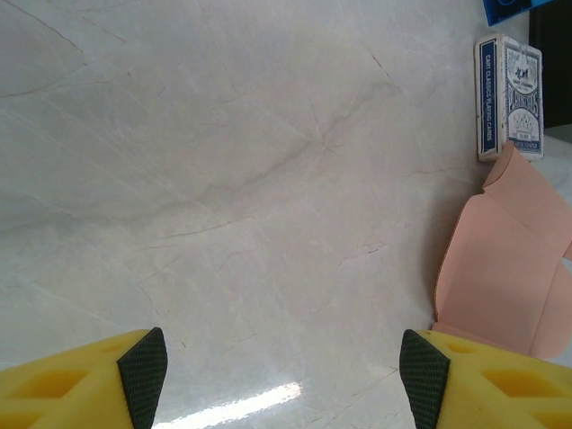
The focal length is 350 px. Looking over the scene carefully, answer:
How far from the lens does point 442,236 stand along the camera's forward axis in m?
0.250

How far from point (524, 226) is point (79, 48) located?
1.057 feet

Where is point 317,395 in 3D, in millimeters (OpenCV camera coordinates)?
(17, 99, 192)

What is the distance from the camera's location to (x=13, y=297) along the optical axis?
4.75 inches

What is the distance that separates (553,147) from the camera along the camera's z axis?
34.4 cm

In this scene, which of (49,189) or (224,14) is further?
(224,14)

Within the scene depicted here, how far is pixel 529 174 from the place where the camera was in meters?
0.265

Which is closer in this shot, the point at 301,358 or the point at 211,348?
the point at 211,348

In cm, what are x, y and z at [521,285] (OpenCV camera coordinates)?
(19.6, 5.9, 29.4)

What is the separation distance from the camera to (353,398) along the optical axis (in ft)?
0.676

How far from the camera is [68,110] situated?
0.425ft

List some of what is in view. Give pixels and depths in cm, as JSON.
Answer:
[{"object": "box", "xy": [502, 267], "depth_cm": 28.0}, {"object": "blue-white card pack", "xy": [509, 97], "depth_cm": 26.2}]

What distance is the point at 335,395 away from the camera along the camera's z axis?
0.651 ft

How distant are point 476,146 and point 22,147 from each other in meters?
0.285

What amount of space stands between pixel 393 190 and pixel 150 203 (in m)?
0.146

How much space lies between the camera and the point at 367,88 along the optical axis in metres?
0.211

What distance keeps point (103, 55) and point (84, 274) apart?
0.085 metres
